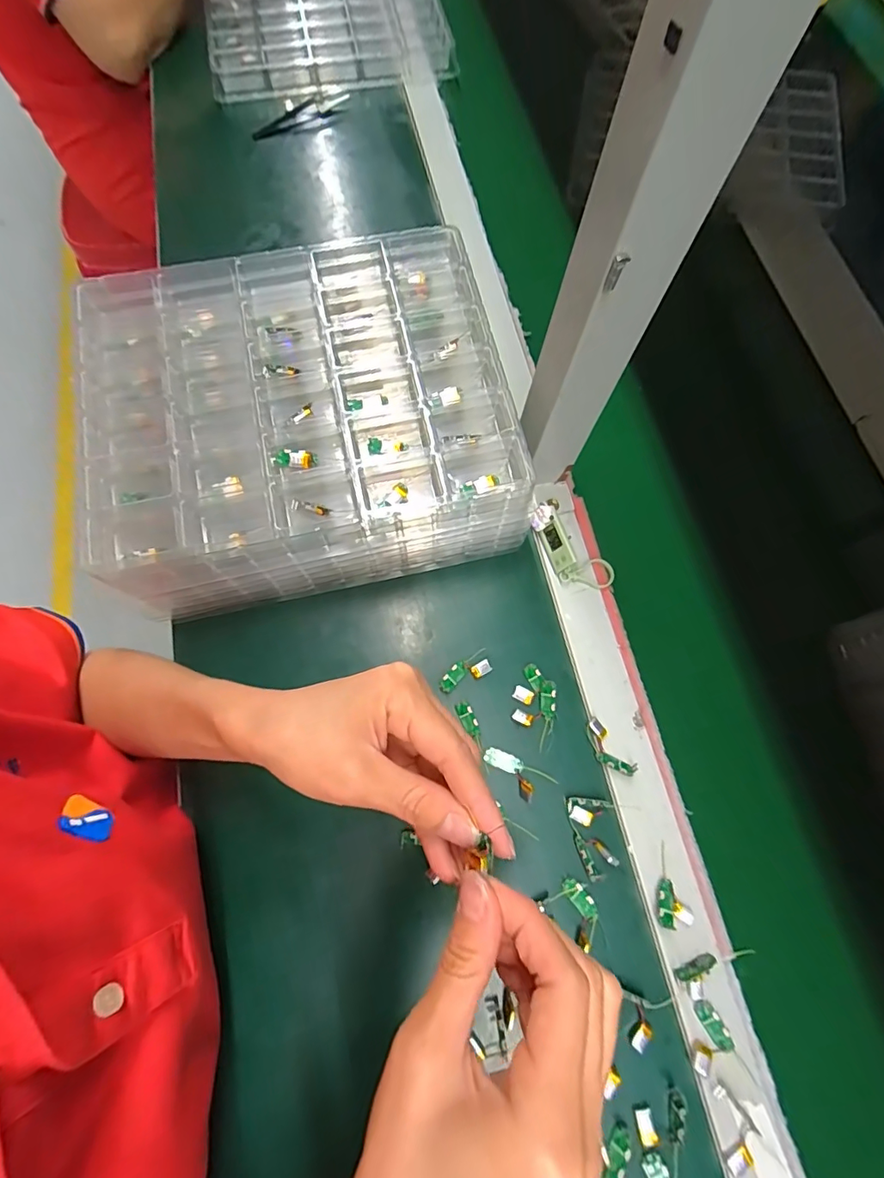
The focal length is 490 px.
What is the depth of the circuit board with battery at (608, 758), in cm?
36.1
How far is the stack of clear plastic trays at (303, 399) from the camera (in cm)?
39.3
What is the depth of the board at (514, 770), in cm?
35.1
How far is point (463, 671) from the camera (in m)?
0.374
